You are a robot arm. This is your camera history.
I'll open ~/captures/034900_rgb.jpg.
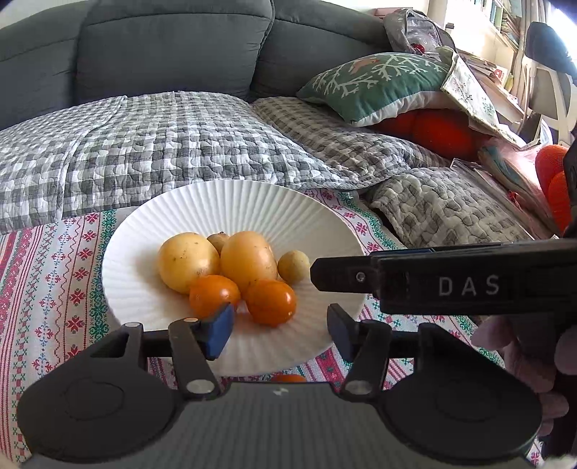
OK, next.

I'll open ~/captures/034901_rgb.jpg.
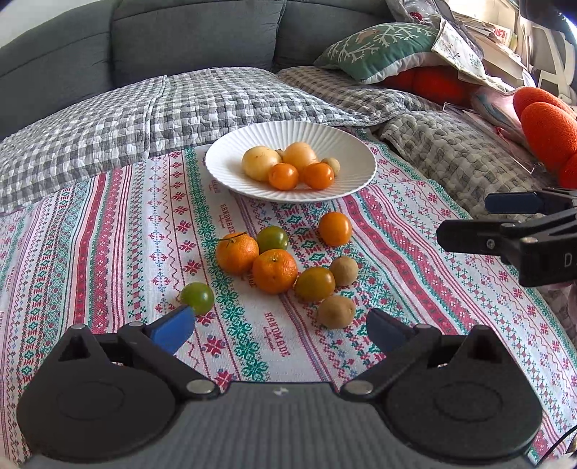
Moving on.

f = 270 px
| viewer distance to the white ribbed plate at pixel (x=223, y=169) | 307 mm |
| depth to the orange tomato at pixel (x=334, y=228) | 255 mm |
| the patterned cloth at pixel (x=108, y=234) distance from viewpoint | 265 mm |
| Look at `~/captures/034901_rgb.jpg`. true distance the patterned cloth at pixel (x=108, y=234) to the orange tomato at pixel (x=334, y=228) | 251 mm |
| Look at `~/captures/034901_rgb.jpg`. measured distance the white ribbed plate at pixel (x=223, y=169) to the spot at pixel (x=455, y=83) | 601 mm |
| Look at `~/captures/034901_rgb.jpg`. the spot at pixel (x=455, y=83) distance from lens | 459 mm |
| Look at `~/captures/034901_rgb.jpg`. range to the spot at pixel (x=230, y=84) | 534 mm |
